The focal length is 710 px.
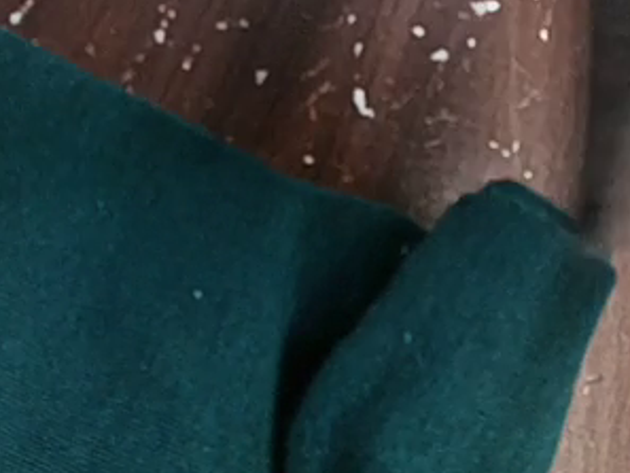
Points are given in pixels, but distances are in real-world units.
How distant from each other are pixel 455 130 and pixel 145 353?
8.1 cm

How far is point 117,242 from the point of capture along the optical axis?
0.11 m

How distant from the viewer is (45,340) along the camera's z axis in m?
0.10

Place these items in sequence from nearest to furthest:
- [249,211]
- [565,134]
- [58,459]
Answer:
[58,459], [249,211], [565,134]

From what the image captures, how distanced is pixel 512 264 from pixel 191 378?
0.166ft

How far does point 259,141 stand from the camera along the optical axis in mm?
134

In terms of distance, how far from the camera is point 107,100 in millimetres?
115

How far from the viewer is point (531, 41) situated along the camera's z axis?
16.3 centimetres

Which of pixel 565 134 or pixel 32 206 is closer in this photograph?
pixel 32 206

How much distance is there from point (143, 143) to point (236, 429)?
48 mm

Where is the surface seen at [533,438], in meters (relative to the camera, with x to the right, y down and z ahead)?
(0.030, 0.029, 0.094)

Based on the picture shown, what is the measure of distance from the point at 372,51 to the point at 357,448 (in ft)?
0.29

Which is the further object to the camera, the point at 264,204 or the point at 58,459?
the point at 264,204

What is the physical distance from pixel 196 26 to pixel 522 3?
0.272ft

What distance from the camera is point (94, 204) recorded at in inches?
4.24

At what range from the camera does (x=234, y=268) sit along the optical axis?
11.2 centimetres

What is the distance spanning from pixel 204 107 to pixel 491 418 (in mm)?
78

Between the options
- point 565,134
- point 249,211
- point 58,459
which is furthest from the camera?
point 565,134

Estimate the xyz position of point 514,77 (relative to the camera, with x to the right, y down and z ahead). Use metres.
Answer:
(0.046, -0.037, 0.157)

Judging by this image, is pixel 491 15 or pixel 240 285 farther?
pixel 491 15

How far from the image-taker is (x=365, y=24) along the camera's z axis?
0.15m

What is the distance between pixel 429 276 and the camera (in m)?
0.10

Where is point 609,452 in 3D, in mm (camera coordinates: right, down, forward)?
(58, 45, 131)
